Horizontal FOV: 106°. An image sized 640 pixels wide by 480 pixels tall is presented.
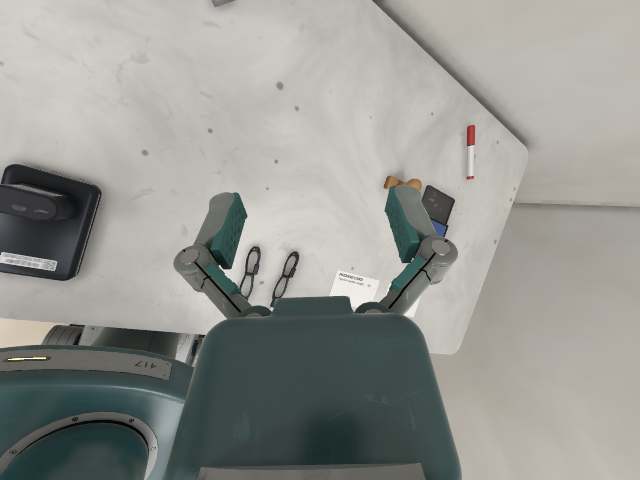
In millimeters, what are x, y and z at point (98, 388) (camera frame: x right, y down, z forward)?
(-279, 187, 303)

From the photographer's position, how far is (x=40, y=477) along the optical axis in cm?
24.0

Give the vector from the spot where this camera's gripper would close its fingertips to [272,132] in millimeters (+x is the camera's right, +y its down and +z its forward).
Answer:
(-82, -171, 309)

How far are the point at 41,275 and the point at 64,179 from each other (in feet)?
0.430

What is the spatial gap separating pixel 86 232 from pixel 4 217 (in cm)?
7.6

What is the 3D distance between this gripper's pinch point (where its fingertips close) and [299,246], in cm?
37.3

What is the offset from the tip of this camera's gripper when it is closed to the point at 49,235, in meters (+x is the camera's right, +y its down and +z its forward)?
(-0.352, 0.014, 0.196)

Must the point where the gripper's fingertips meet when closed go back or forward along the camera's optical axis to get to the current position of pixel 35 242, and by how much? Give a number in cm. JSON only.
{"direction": "forward", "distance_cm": 19.2}

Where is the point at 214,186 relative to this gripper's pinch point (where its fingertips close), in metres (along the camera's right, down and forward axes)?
(-0.175, -0.070, 0.285)

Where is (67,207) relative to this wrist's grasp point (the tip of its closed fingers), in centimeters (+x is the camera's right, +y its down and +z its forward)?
(-30.9, -2.0, 17.8)

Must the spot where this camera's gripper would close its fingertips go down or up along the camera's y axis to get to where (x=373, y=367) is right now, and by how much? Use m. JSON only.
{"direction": "down", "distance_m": 0.047}

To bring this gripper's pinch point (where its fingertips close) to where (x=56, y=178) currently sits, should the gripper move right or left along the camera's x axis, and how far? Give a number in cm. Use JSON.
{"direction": "left", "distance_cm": 33.6}

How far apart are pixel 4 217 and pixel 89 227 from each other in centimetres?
7.7

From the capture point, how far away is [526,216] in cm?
120.8

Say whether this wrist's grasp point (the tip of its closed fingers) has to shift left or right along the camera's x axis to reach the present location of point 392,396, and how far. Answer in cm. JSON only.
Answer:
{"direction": "right", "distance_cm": 1.7}

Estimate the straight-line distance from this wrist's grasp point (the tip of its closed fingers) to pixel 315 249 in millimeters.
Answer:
388

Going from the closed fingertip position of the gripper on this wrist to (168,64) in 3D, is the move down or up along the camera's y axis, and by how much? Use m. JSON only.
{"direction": "up", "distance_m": 0.236}

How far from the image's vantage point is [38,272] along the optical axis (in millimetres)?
317

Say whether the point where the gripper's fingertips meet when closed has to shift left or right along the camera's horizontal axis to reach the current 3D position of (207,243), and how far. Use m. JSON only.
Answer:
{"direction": "left", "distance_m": 0.042}

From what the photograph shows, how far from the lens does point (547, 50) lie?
45.9 centimetres
